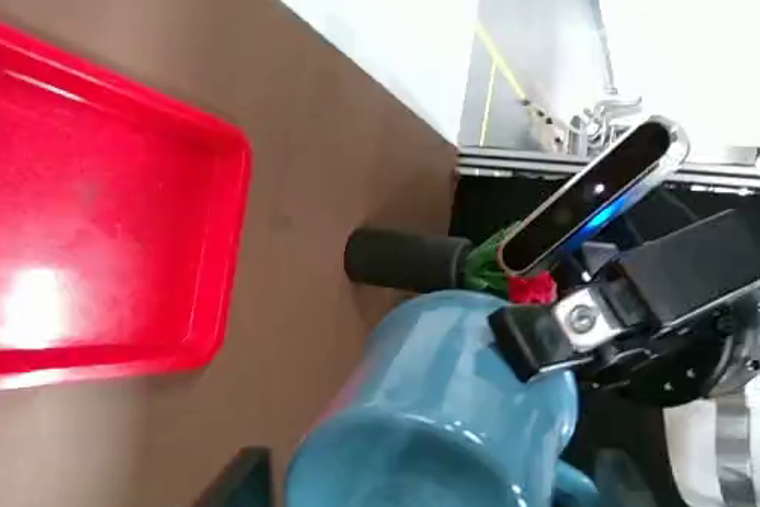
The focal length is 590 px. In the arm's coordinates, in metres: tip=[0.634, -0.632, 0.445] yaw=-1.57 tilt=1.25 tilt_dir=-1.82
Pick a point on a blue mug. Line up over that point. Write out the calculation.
Blue mug: at (420, 475)
Where the gripper would land: left of the picture
Error right in the picture ≈ 0.009 m
Error up in the picture ≈ -0.015 m
Picture right, in the arm's axes = (cos(yaw), sin(yaw)) = (cos(-1.57), sin(-1.57)) = (0.001, -1.000)
Picture up, in the arm's axes = (-sin(yaw), cos(yaw)) = (1.000, 0.001)
Move = error right × picture right + error up × picture up = 0.009 × (0.001, -1.000) + (-0.015) × (1.000, 0.001) = (-0.015, -0.009) m
New position = tip + move = (0.634, -0.632) + (-0.015, -0.009) = (0.619, -0.641) m
Distance to move = √((-0.015)² + (-0.009)²) = 0.017 m
Already lined up (within 0.02 m)? 0.017 < 0.02, so yes
